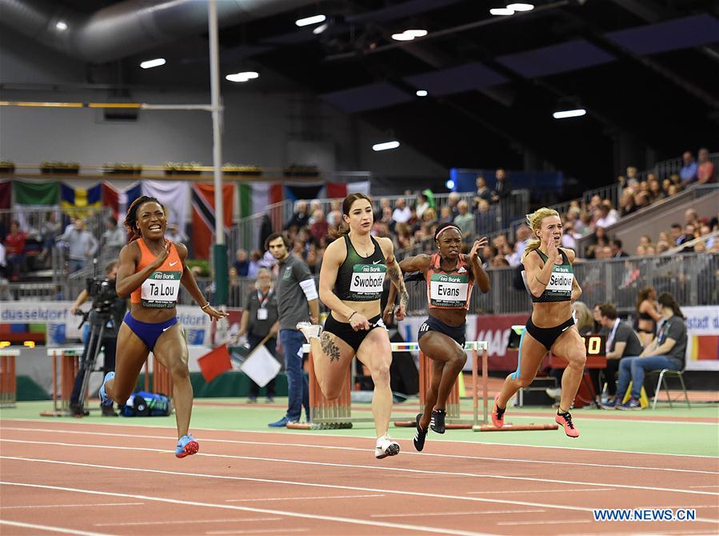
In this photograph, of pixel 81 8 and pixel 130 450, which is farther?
pixel 81 8

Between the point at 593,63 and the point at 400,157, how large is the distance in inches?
540

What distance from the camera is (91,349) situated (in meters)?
20.0

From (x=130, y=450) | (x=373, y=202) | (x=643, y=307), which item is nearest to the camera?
(x=130, y=450)

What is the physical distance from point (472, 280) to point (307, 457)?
2364mm

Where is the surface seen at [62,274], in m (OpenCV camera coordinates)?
(-6.97, 0.14, 31.31)

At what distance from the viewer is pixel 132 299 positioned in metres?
11.2

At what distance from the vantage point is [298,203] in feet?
128

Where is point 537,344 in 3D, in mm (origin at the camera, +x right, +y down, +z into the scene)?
(1733, 745, 13008)

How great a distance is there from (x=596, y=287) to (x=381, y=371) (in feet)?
52.0

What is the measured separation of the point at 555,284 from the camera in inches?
505

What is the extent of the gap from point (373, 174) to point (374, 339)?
41.2 metres

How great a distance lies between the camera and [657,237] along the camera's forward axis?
104ft

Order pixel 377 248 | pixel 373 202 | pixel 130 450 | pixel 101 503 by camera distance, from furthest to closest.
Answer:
pixel 373 202 > pixel 130 450 > pixel 377 248 > pixel 101 503

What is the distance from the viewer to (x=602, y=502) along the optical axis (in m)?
8.63

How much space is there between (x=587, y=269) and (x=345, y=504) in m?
18.6

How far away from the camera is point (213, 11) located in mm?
30422

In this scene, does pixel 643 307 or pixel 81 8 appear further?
pixel 81 8

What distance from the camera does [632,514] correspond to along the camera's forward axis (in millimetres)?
8039

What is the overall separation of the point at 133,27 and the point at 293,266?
27.9 meters

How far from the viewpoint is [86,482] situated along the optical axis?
418 inches

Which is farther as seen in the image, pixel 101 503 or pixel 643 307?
pixel 643 307

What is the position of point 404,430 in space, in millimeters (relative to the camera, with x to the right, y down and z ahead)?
(563, 2037, 16766)
